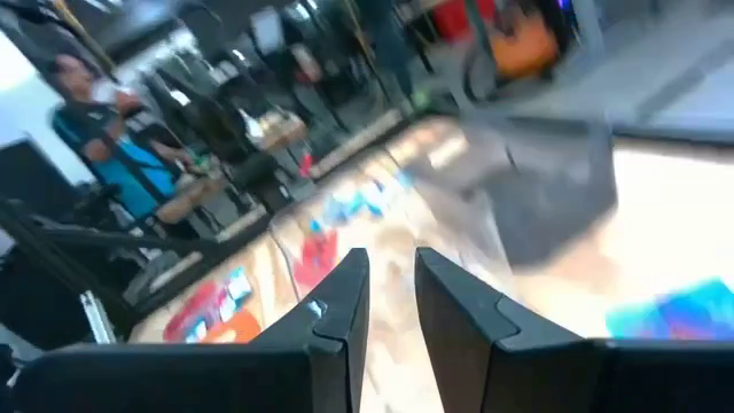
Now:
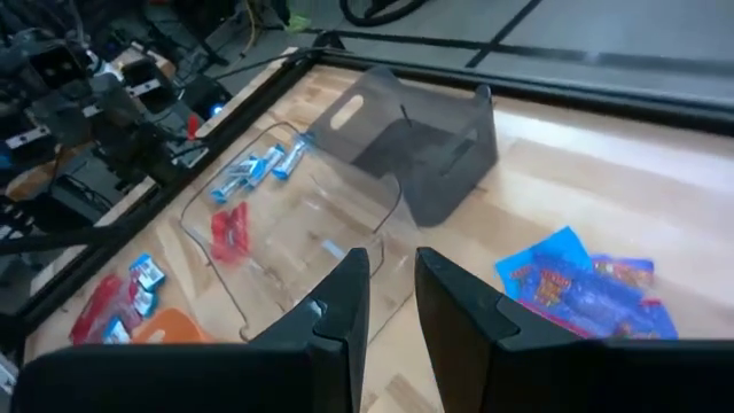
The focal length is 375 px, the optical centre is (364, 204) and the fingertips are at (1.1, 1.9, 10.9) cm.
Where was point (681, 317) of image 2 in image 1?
out of view
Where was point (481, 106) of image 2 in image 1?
[595, 142]
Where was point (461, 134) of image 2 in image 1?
[570, 173]
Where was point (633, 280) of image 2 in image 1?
out of view
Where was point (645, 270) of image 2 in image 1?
out of view
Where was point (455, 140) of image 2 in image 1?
[562, 178]
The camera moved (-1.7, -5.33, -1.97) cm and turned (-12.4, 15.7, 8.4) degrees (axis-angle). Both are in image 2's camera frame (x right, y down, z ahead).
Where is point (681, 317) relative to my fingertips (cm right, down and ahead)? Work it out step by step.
Same point in image 1: out of view, so can't triangulate
Depth ≈ 23.7 cm
Right of the camera ≈ 20.3 cm
Down from the camera ≈ 7.2 cm
From the fingertips = (right, down, depth) - fingertips = (20.3, 7.2, 23.7) - (1.1, 1.9, 10.9) = (19.2, 5.3, 12.8) cm
Between the fingers? no
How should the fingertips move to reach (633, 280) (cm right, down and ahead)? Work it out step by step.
Same point in image 1: out of view, so can't triangulate
Depth ≈ 25.0 cm
Right of the camera ≈ 18.2 cm
Down from the camera ≈ 5.1 cm
From the fingertips = (right, down, depth) - fingertips = (18.2, 5.1, 25.0) - (1.1, 1.9, 10.9) = (17.1, 3.2, 14.1) cm
Between the fingers? no
